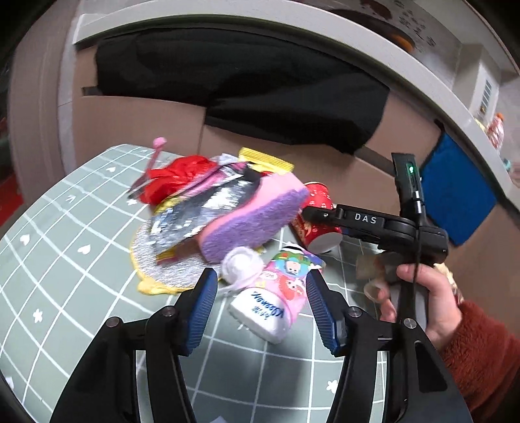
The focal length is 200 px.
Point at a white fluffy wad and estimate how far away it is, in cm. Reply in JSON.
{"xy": [242, 264], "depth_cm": 15.3}
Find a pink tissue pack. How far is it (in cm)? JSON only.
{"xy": [276, 293], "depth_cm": 16.8}
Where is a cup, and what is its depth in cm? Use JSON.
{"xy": [316, 236], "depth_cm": 22.6}
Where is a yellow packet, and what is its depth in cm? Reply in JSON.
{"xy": [265, 159], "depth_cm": 22.0}
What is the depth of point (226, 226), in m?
0.146
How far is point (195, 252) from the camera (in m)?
0.179
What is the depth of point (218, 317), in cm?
15.8
